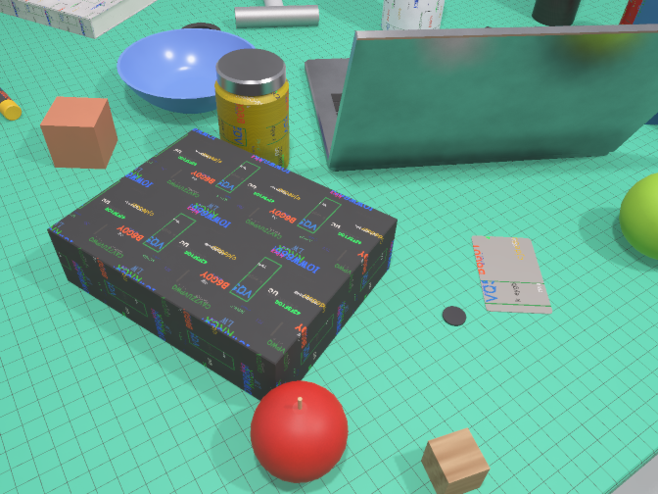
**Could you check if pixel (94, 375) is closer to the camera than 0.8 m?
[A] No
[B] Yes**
B

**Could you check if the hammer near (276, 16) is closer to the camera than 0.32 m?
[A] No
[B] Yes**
A

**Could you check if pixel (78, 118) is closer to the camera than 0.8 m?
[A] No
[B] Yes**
B

